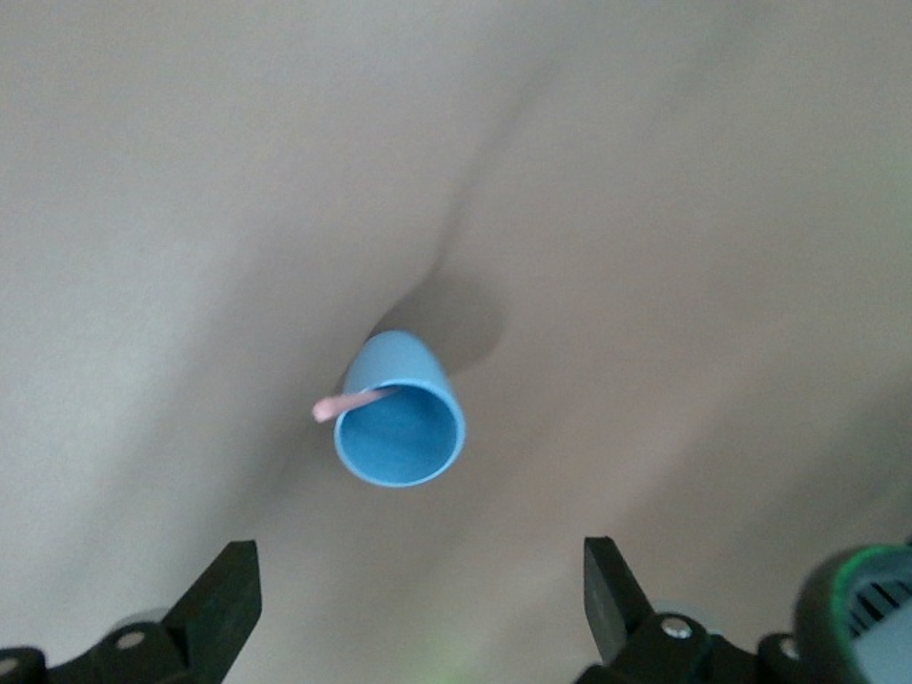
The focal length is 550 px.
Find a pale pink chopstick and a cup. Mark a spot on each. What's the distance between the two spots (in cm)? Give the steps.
Pale pink chopstick: pixel (349, 402), depth ≈ 28.5 cm
Cup: pixel (401, 441), depth ≈ 38.8 cm
Gap across the image ≈ 4.1 cm
Depth gap = 38.8 − 28.5 = 10.3 cm
Straight-line distance = √(gap across the image² + depth gap²) = √(4.1² + 10.3²) = 11.1 cm
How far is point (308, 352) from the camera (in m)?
0.412
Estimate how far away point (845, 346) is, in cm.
49.2
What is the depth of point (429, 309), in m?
0.414
